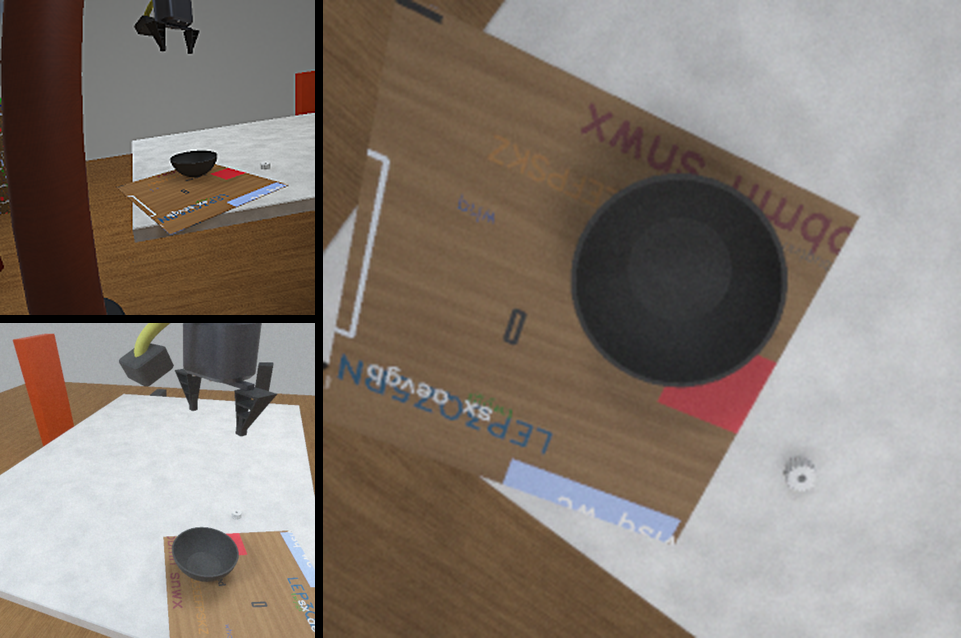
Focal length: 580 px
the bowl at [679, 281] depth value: 14.4 inches.
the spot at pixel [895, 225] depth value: 13.9 inches.
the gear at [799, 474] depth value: 15.5 inches.
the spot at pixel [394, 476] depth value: 60.6 inches.
